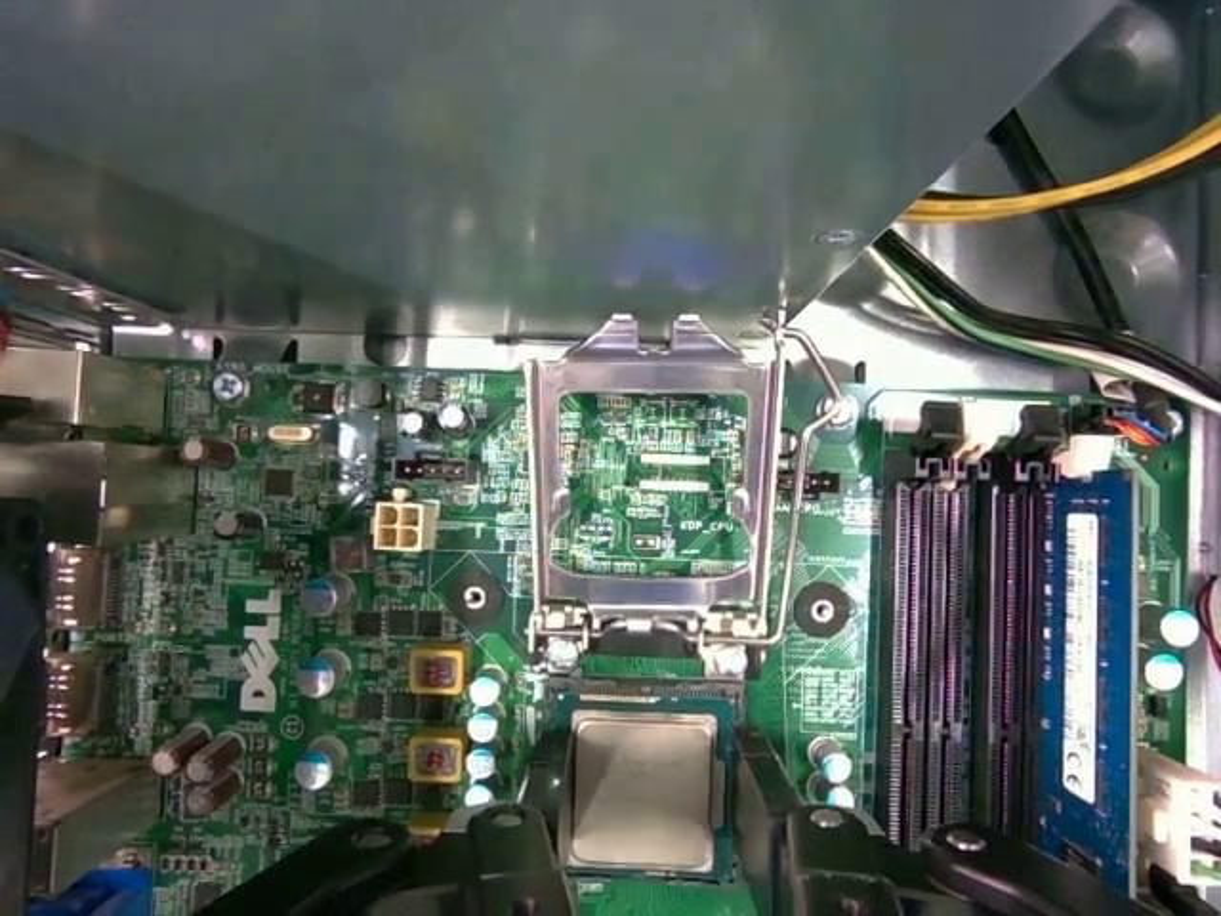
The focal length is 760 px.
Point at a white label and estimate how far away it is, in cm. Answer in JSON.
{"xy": [1078, 762], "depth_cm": 14.3}
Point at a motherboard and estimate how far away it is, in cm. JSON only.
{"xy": [315, 659], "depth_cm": 16.2}
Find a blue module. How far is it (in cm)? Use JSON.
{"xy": [1088, 687], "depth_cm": 14.1}
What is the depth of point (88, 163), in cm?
8.5
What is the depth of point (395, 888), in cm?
9.1
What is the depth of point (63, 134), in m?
0.078
